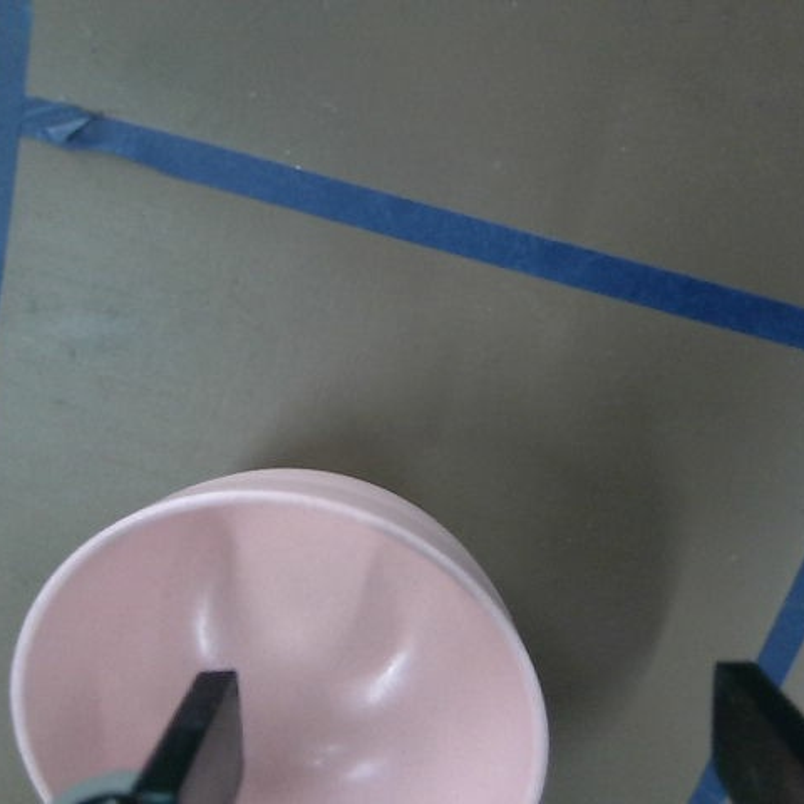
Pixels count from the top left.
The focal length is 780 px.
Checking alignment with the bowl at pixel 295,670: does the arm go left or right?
Left

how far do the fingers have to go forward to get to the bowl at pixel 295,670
6.3 cm

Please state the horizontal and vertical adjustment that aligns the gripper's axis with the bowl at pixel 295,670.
4.7 cm to the left and 2.7 cm down

